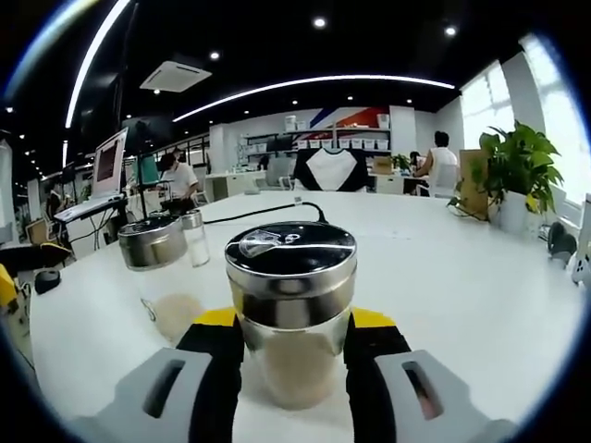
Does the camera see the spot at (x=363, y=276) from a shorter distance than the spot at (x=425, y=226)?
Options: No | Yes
Yes
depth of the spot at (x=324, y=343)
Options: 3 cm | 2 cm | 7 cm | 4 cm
7 cm
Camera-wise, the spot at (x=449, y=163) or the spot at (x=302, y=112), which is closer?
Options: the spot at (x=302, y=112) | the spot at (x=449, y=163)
the spot at (x=449, y=163)
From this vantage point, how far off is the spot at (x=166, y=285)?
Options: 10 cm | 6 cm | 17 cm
10 cm
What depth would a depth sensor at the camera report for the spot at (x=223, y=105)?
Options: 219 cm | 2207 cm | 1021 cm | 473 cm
473 cm
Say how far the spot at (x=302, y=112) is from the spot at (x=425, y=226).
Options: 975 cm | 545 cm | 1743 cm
545 cm
